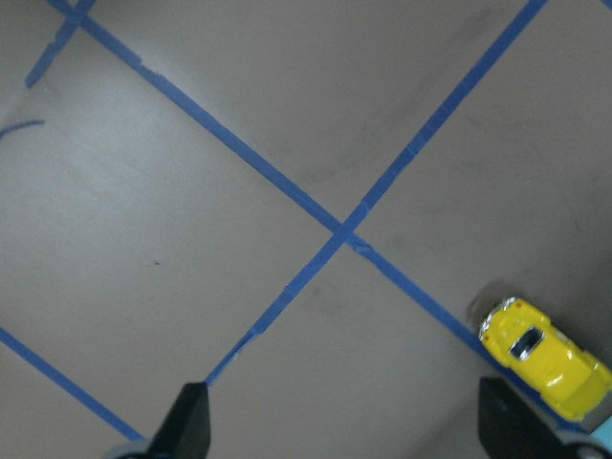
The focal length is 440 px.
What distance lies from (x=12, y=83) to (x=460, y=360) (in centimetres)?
39.6

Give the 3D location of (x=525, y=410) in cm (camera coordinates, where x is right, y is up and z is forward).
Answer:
(5.9, -5.1, 12.1)

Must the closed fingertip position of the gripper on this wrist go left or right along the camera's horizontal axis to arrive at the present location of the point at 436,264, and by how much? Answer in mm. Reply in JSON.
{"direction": "right", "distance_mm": 83}

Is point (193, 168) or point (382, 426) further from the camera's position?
point (382, 426)

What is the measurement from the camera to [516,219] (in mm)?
325

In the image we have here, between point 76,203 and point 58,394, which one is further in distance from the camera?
point 58,394

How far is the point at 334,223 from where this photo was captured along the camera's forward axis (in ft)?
1.082

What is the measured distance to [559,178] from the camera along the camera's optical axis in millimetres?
318

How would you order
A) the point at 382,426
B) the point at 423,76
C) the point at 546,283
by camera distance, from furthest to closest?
the point at 382,426 → the point at 546,283 → the point at 423,76

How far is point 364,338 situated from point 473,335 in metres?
0.084

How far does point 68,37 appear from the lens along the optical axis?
1.029 feet

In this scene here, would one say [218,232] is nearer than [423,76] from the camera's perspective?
No

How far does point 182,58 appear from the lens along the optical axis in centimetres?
31.4

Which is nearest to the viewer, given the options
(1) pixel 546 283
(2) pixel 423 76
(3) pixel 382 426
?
(2) pixel 423 76

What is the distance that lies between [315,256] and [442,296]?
0.334 feet

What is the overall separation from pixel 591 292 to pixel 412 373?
149mm

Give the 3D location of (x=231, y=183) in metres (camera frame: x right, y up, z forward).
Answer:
(-0.059, 0.032, 0.328)

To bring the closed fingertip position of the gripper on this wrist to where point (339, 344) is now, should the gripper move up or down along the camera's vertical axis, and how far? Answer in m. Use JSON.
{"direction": "down", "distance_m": 0.033}

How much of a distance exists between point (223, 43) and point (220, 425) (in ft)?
0.972

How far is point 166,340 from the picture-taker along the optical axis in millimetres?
351

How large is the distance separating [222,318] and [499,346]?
0.208 m

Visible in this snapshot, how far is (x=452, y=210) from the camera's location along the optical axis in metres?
0.325

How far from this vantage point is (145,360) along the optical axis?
1.163 feet

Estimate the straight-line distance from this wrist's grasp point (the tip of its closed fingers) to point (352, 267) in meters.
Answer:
0.179

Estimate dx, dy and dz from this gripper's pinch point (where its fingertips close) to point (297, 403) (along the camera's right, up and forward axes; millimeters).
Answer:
(-22, -82, 196)

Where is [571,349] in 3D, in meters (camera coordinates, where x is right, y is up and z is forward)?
(0.181, -0.086, 0.307)

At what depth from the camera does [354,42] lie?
30.8cm
